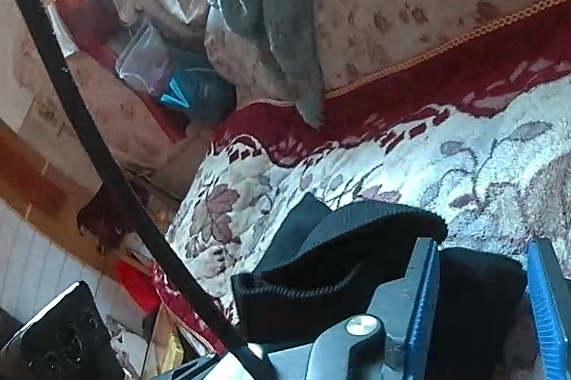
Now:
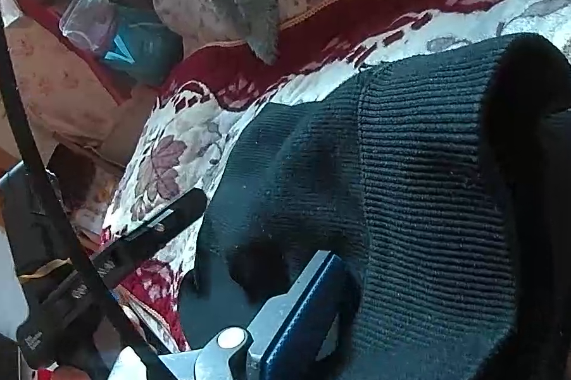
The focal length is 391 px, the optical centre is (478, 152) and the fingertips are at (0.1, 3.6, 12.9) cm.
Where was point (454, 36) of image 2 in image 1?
[462, 142]
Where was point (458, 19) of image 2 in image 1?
[468, 124]
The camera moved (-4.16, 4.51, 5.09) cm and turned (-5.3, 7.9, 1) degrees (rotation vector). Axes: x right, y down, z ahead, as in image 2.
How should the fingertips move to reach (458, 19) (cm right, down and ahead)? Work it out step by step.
In image 1: (468, 124)
Lens distortion: too large to triangulate
Depth: about 28.8 cm
Right of the camera: about -1.5 cm
Down from the camera: about -10.2 cm
Offset = (right, down, depth) - fingertips = (-1.5, -10.2, 28.8) - (0.1, 3.6, 12.9) = (-1.6, -13.8, 15.9) cm
Would closing now pinch that exact spot? no
